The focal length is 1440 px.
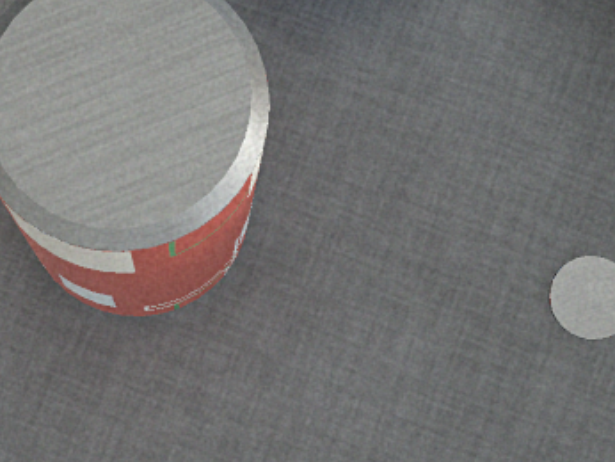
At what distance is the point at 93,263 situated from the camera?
12.95 inches

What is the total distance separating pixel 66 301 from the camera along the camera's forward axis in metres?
0.423

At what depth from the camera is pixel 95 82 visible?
0.310 metres

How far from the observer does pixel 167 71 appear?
0.312m

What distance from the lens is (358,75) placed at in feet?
1.451

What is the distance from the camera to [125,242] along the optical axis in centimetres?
30.7
